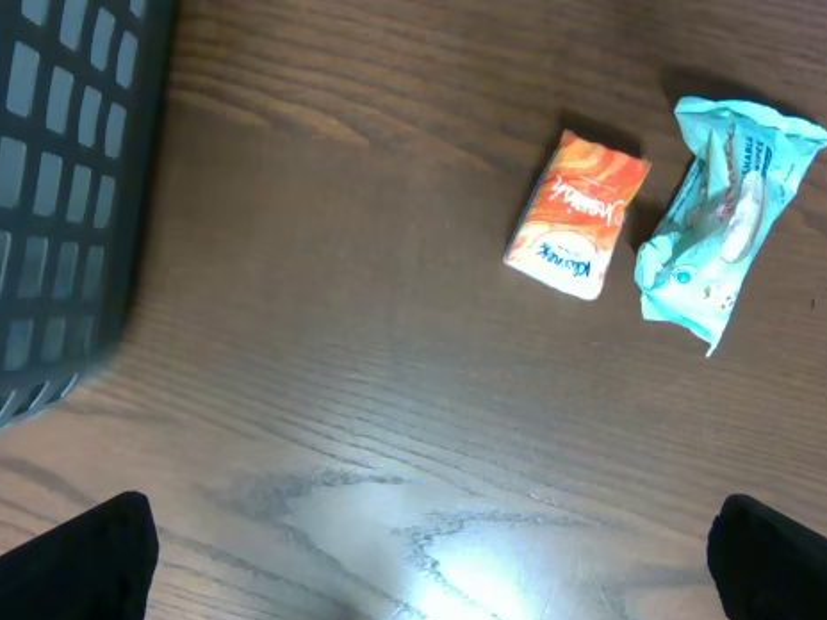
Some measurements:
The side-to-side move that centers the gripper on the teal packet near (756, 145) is 6 inches right.
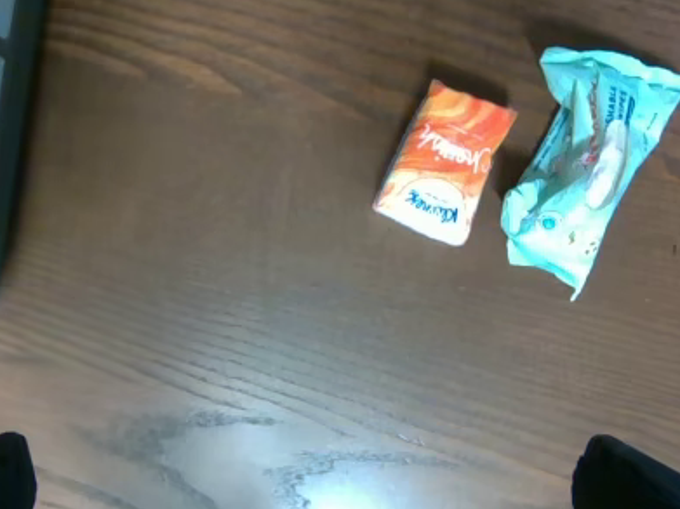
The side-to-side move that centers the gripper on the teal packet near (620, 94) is 6 inches right.
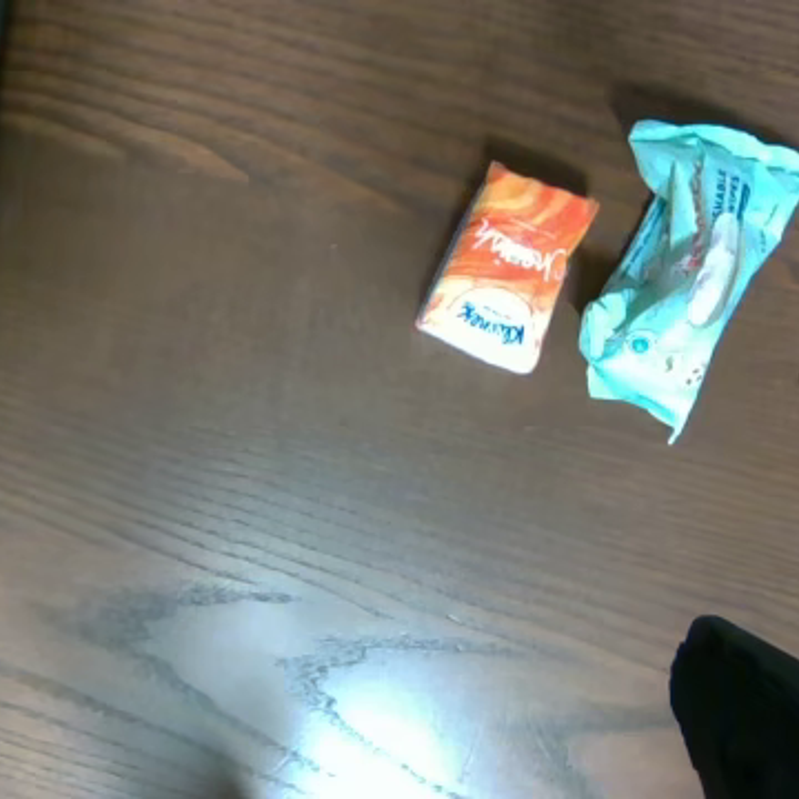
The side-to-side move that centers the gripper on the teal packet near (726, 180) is 6 inches right.
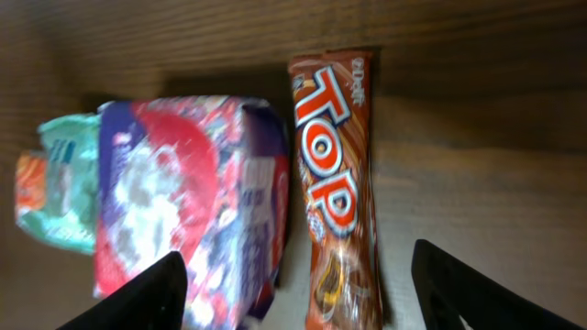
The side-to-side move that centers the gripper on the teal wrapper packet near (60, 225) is 7 inches left.
